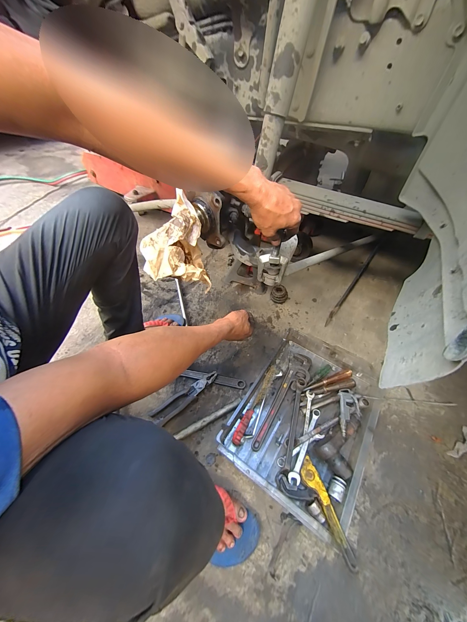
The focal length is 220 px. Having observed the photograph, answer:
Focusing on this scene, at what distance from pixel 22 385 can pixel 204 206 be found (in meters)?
0.430

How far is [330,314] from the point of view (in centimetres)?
85.2

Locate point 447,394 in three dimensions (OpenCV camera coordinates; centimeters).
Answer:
(67.1, 26.5, 66.8)

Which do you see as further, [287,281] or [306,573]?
[287,281]

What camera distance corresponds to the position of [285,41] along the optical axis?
388mm

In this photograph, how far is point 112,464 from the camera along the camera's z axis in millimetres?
159

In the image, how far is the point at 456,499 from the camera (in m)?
0.514

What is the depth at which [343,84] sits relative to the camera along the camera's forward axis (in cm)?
45.7

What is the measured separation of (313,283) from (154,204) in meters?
0.717

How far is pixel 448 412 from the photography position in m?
0.636

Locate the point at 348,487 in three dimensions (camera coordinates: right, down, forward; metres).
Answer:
(0.285, 0.439, 0.530)

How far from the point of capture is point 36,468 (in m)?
0.175

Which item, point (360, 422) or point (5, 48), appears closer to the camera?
point (5, 48)

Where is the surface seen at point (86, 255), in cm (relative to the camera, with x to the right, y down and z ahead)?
(-30.0, -11.2, 46.3)

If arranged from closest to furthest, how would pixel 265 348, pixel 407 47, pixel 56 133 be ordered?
pixel 56 133, pixel 407 47, pixel 265 348

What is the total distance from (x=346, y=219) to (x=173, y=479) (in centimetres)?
71.1

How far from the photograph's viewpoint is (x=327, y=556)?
0.457 meters

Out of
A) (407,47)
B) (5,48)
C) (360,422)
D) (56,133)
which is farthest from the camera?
(360,422)

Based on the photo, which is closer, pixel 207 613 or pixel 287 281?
pixel 207 613

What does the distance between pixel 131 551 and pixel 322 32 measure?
0.753m

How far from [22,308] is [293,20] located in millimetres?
681

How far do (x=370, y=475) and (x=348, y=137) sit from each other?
85.7 cm

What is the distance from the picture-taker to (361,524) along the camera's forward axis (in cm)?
48.7
